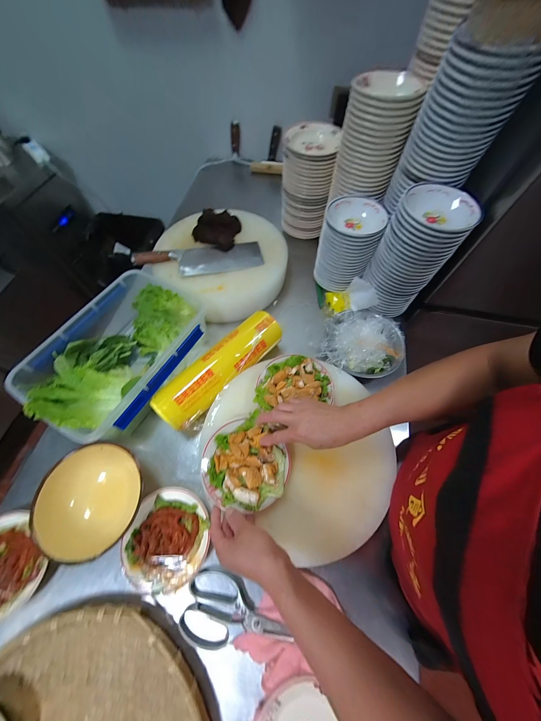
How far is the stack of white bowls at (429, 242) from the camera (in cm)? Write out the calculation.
Edge pixels: (470, 196), (375, 310)
Real span ≈ 33.1 cm
Span in the image = √((470 - 375)² + (310 - 196)²) = 148 px
Focal length ≈ 250 px
Distance from the camera = focal length · real span / span in the image = 250 · 33.1 / 148 = 55.9 cm
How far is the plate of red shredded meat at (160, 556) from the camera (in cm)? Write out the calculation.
Edge pixels: (166, 487), (166, 594)
Real span ≈ 19.6 cm
Span in the image = 594 - 487 = 107 px
Distance from the camera = focal length · real span / span in the image = 250 · 19.6 / 107 = 45.8 cm
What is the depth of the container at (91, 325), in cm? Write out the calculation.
Edge pixels: (198, 309), (102, 438)
Real span ≈ 36.7 cm
Span in the image = √((198 - 102)² + (438 - 309)²) = 161 px
Distance from the camera = focal length · real span / span in the image = 250 · 36.7 / 161 = 57.0 cm
